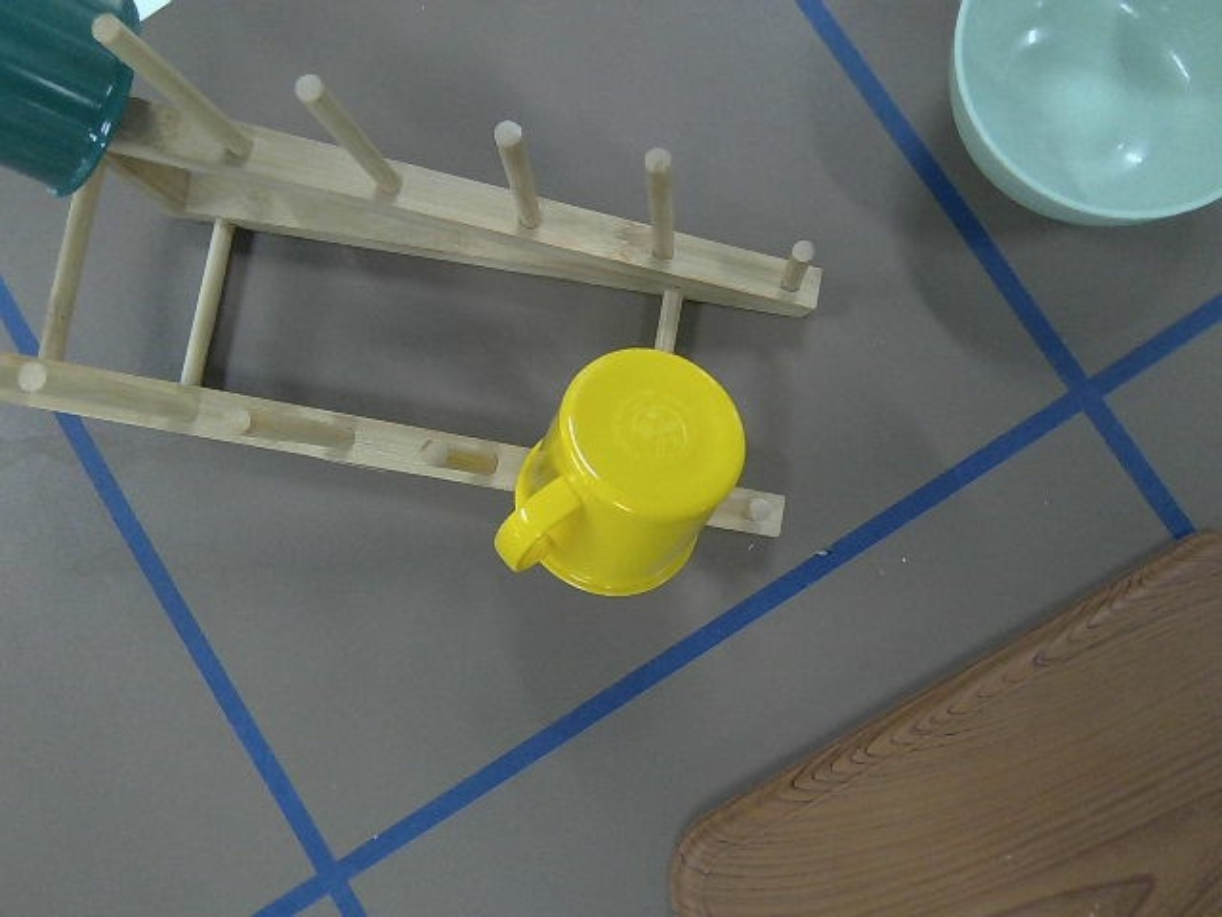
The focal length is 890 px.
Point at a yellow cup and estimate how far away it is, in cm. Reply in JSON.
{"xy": [638, 457], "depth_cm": 29.3}
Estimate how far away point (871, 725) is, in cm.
38.3
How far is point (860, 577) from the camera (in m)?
0.394
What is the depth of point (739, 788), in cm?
39.1
